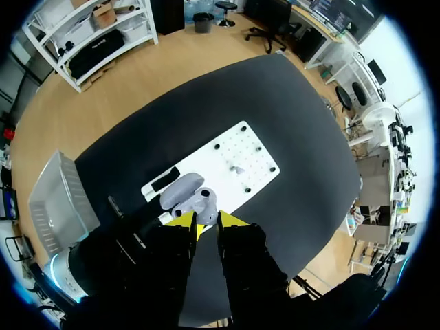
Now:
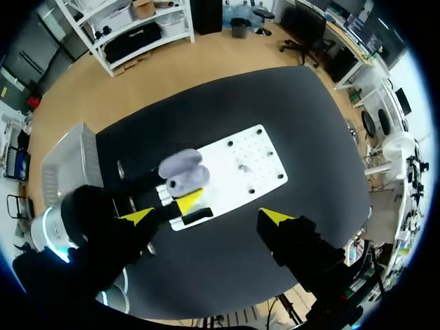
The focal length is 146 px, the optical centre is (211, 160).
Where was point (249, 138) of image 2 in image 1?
[235, 137]
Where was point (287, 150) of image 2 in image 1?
[273, 142]
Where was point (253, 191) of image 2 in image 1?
[249, 190]
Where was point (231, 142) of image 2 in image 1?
[217, 145]
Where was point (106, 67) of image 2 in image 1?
[72, 83]
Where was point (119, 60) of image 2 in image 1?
[85, 74]
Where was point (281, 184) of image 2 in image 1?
[274, 177]
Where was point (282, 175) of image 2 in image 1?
[274, 168]
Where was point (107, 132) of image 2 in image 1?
[86, 158]
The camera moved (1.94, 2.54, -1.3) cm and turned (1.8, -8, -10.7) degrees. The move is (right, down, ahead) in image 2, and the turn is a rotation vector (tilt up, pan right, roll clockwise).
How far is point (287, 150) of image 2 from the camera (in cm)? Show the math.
Match in image 1: (273, 142)
Lens distortion: too large to triangulate
Estimated depth ≈ 34.3 cm
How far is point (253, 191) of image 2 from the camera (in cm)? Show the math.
Match in image 1: (249, 190)
Lens distortion: small
Without the rotation = (249, 190) rotated by (-1.8, 8, 10.7) degrees = (265, 205)
Parallax in y = 205 - 191 = 14 px
Pixels from centre = 205 - 160 = 45 px
Depth = (focal length × move down - pixels from centre × move ahead) / parallax = (146 × 2.54 - 45 × (-1.3)) / 14 = (370.84 - (-58.5)) / 14 = 429.34 / 14 = 30.7 cm
